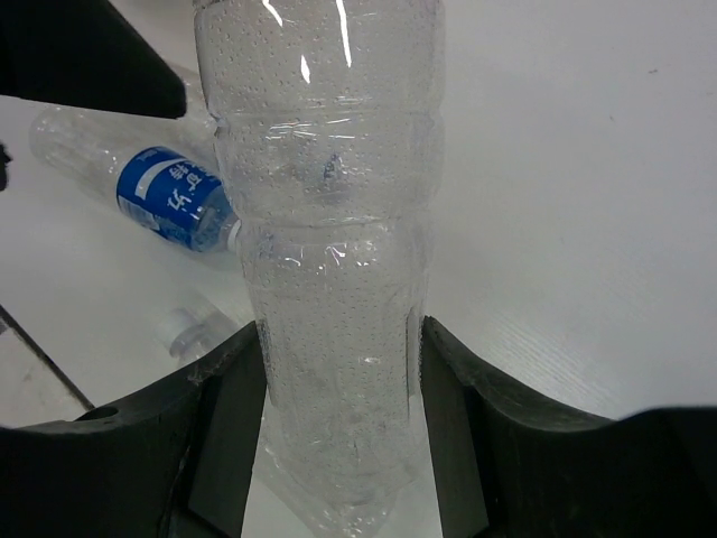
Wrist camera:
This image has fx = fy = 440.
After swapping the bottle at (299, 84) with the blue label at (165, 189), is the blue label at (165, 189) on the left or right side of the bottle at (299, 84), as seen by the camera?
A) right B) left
A
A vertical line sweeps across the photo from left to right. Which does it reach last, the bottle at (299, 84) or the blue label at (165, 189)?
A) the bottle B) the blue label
A
